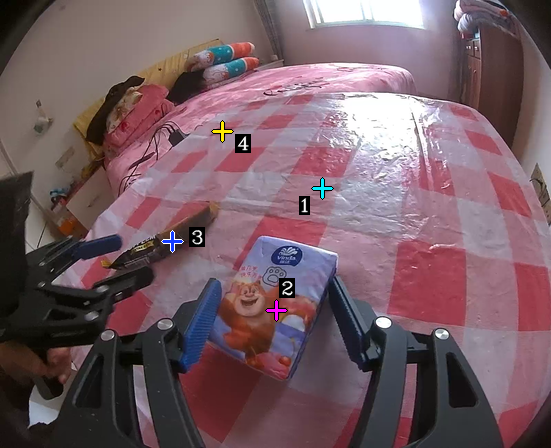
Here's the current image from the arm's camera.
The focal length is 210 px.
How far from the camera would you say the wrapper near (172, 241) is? Roughly 7.1 inches.
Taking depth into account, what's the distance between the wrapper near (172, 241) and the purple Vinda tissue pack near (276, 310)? Looks like 5.1 inches.
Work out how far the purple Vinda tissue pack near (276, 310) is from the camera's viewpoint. 3.9 inches, roughly.
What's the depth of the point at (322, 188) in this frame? The camera is 7.3 inches from the point at (322, 188).
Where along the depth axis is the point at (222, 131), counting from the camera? About 14.2 inches.
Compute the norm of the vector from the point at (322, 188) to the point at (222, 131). That's roughly 10.6 inches.
